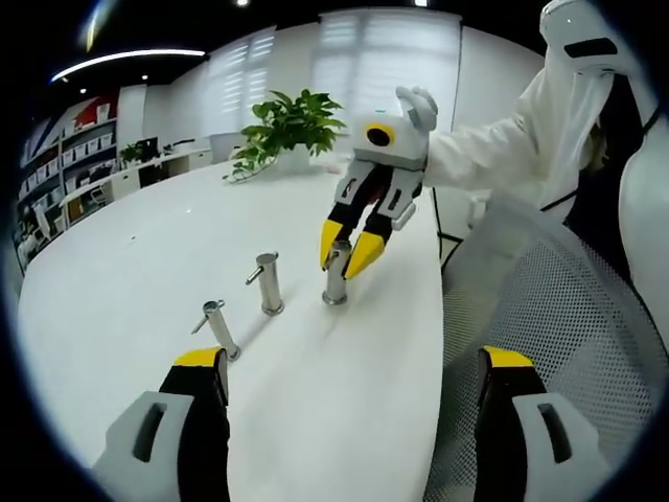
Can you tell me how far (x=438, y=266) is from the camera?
347 millimetres

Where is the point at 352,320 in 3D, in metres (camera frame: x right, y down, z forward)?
(0.006, 0.071, 0.232)

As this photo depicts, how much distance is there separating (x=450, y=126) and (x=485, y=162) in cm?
213.5

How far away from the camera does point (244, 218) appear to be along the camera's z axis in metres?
0.43

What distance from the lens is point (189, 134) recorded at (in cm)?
289.1

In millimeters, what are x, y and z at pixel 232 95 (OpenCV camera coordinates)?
(-1750, -2424, 2358)

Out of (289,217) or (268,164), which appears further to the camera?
(268,164)

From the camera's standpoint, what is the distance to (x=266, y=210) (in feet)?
1.55

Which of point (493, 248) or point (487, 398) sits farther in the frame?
point (493, 248)

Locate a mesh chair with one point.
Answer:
(544, 303)

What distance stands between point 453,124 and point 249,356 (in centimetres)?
243.5

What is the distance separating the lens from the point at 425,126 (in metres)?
0.17

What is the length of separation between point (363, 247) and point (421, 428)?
0.17m

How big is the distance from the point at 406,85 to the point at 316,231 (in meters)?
2.26

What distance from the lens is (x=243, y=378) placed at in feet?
0.50

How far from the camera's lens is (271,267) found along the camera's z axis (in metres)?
0.20

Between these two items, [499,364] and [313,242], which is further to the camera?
[313,242]

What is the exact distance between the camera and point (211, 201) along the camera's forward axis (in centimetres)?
50.6
